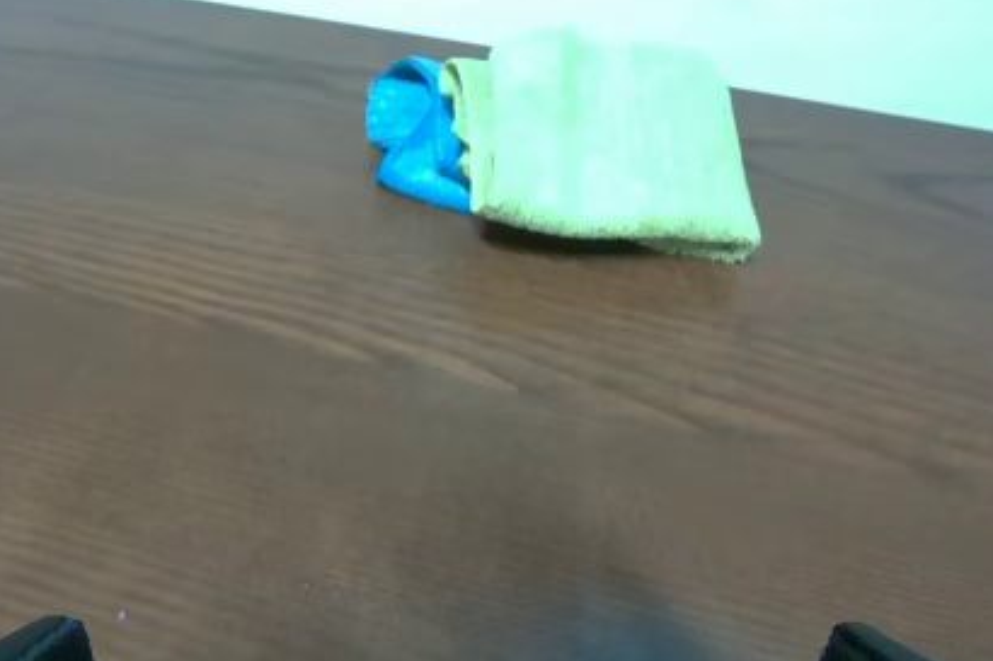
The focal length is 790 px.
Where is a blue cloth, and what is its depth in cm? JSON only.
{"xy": [410, 134], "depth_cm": 42.4}
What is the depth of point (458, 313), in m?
0.36
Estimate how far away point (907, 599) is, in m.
0.27
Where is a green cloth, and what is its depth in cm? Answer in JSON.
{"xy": [594, 127], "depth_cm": 38.1}
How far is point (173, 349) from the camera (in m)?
0.33
